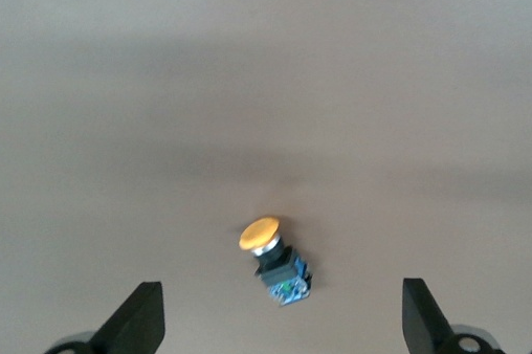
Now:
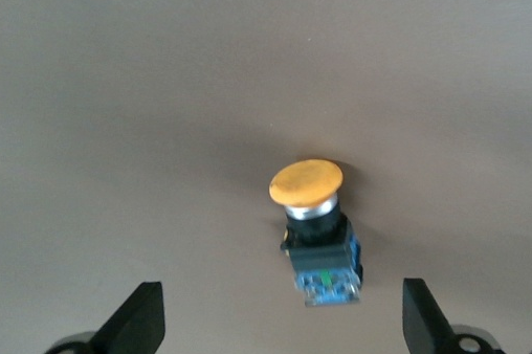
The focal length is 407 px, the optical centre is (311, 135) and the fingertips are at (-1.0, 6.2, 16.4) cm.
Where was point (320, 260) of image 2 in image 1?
[278, 275]
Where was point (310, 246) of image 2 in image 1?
[271, 269]
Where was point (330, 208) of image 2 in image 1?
[275, 243]
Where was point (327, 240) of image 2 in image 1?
[279, 263]
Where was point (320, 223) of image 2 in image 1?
[272, 253]
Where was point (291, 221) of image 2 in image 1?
[257, 258]
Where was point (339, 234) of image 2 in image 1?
[286, 258]
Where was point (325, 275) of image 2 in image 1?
[286, 285]
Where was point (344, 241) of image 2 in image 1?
[289, 261]
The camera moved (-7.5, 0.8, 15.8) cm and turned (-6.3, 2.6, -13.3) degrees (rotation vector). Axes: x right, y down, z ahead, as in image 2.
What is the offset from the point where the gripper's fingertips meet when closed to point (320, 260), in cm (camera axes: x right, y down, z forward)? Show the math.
In image 1: (278, 275)
Lens distortion: small
Without the rotation = (278, 275) rotated by (6.3, -2.6, 13.3) degrees = (235, 215)
Parallax in x = 235 - 320 = -85 px
Pixels from centre = 235 - 311 = -76 px
Depth = (focal length × move right - pixels from centre × move ahead) / parallax = (407 × (-7.5) - (-76) × 15.8) / (-85) = (-3052.5 - (-1200.8)) / (-85) = -1851.7 / (-85) = 21.8 cm
Right of the camera = (x - centre x) × depth / focal length = (320 - 311) × 21.8 / 407 = 0.5 cm
Down from the camera = (y - centre y) × depth / focal length = (260 - 135) × 21.8 / 407 = 6.7 cm
From the fingertips = (right, down, depth) - fingertips = (0.5, 6.7, 21.8) - (-1.0, 6.2, 16.4) = (1.5, 0.5, 5.4) cm
Between the fingers? no
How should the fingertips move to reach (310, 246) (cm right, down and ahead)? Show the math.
In image 1: (271, 269)
Lens distortion: small
Without the rotation = (271, 269) rotated by (6.3, -2.6, 13.3) degrees = (230, 208)
Parallax in x = 230 - 310 = -80 px
Pixels from centre = 230 - 311 = -81 px
Depth = (focal length × move right - pixels from centre × move ahead) / parallax = (407 × (-7.5) - (-81) × 15.8) / (-80) = (-3052.5 - (-1279.8)) / (-80) = -1772.7 / (-80) = 22.2 cm
Right of the camera = (x - centre x) × depth / focal length = (310 - 311) × 22.2 / 407 = -0.1 cm
Down from the camera = (y - centre y) × depth / focal length = (246 - 135) × 22.2 / 407 = 6.1 cm
From the fingertips = (right, down, depth) - fingertips = (-0.1, 6.1, 22.2) - (-1.0, 6.2, 16.4) = (0.9, -0.1, 5.8) cm
Between the fingers? no
